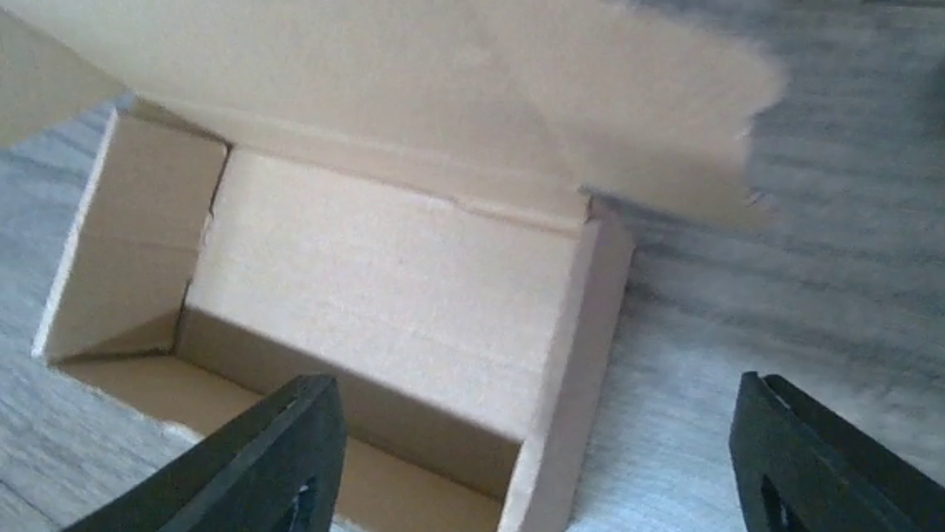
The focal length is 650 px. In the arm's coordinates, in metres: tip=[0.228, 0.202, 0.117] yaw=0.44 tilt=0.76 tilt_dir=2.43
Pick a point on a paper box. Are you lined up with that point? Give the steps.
Paper box: at (337, 186)
Where the gripper would land if lowered vertically: (669, 377)
Gap right in the picture ~ -0.123 m
Gap up in the picture ~ 0.068 m
Picture right, in the arm's axes = (cos(yaw), sin(yaw)) = (cos(0.44), sin(0.44)) = (0.905, 0.426)
Picture up, in the arm's axes = (-sin(yaw), cos(yaw)) = (-0.426, 0.905)
Move = gap right * picture right + gap up * picture up = -0.123 * (0.905, 0.426) + 0.068 * (-0.426, 0.905) = (-0.140, 0.009) m
Target = tip + move = (0.228, 0.202) + (-0.140, 0.009) = (0.088, 0.211) m
Distance to move = sqrt((-0.140)**2 + 0.009**2) = 0.140 m
Lined up (within 0.02 m)? 0.140 >= 0.02, so no
